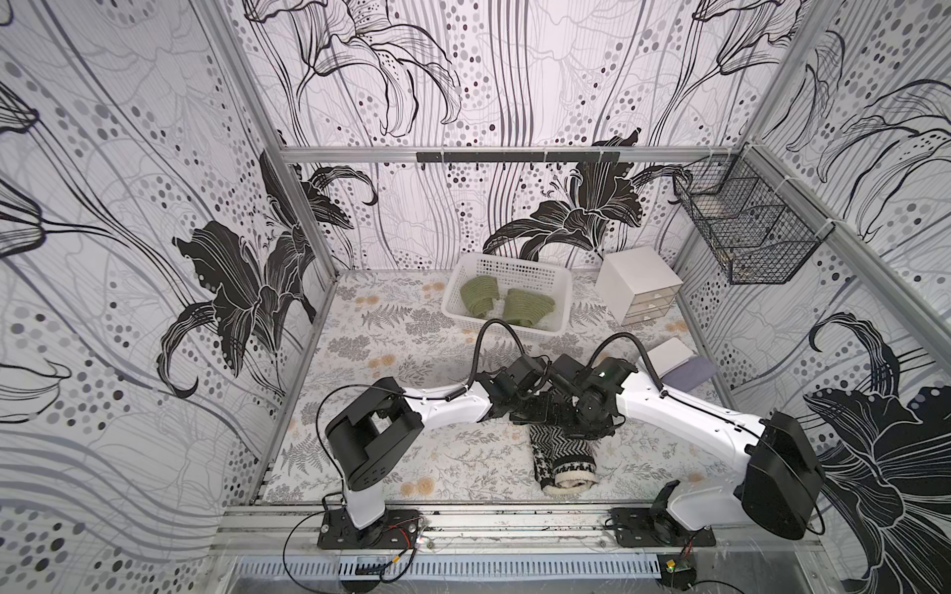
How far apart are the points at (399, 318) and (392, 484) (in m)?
0.472
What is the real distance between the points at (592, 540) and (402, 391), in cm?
54.2
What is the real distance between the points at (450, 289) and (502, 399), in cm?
49.0
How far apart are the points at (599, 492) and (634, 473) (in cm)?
9.5
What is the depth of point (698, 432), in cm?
47.9
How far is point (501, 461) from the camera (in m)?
0.843
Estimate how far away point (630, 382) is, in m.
0.563
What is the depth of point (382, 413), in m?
0.520
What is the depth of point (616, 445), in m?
0.862
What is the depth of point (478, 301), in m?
1.060
